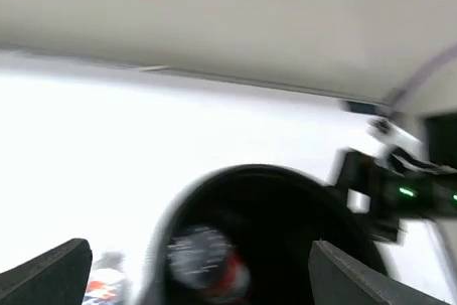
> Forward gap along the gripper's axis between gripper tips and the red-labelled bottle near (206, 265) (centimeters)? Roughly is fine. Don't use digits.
Thirteen centimetres
